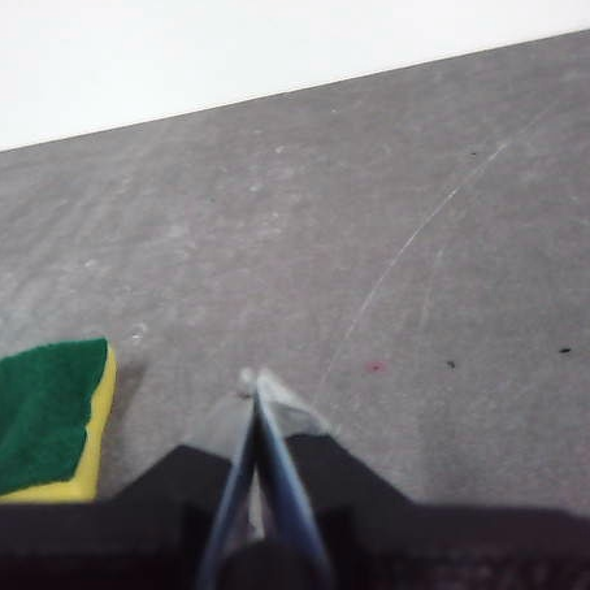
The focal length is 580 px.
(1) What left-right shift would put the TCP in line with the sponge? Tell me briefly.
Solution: Probably 0.103 metres left.
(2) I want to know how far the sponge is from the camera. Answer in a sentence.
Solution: It's about 0.296 metres away.
